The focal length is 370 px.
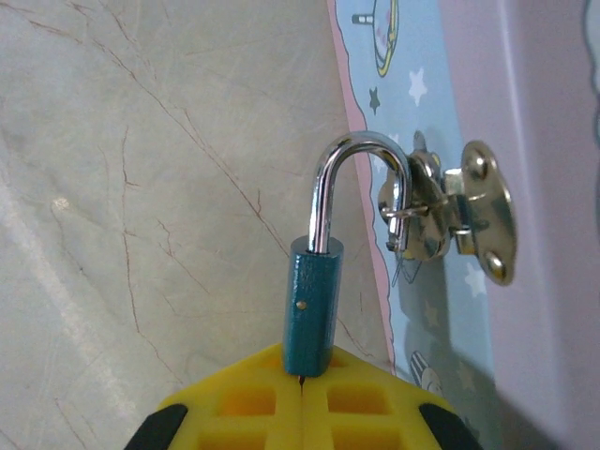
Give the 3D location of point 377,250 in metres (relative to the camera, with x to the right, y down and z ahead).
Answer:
(0.025, 0.008, 0.115)

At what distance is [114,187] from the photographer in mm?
107

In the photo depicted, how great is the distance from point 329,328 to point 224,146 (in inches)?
2.57

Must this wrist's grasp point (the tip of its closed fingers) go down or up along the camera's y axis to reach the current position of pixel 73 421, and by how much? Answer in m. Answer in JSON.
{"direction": "down", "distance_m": 0.025}

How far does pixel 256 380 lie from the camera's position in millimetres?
73

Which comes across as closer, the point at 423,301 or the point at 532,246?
the point at 532,246

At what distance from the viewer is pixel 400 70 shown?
7.6 cm

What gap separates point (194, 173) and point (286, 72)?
0.042 m

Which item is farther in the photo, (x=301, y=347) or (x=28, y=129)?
(x=28, y=129)

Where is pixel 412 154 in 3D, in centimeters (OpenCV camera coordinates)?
(2.3, -1.4, 7.1)

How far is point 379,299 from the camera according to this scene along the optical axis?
4.85 inches

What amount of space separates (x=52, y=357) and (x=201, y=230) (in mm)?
58

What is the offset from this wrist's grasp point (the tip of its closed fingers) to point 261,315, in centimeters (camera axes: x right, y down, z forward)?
(-1.3, -0.7, 2.5)

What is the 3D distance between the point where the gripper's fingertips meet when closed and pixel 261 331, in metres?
0.028

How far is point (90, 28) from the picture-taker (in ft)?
0.336

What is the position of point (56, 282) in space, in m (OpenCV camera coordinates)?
(-0.070, 0.017, 0.107)

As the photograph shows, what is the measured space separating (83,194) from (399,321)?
0.100 metres

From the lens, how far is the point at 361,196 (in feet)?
0.390

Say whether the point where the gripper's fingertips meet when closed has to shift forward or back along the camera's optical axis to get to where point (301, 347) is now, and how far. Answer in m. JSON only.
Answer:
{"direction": "back", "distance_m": 0.021}

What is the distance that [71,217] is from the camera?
4.19 inches

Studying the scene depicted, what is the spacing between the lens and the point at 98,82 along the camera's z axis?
0.104 m

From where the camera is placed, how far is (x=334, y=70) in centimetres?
11.4

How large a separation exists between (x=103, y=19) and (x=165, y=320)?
0.089 meters

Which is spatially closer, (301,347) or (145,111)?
(301,347)

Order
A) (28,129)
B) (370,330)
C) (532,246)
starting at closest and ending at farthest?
(532,246) → (28,129) → (370,330)

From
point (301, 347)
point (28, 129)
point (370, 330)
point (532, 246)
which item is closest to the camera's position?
point (532, 246)

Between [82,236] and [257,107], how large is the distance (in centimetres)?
6.4
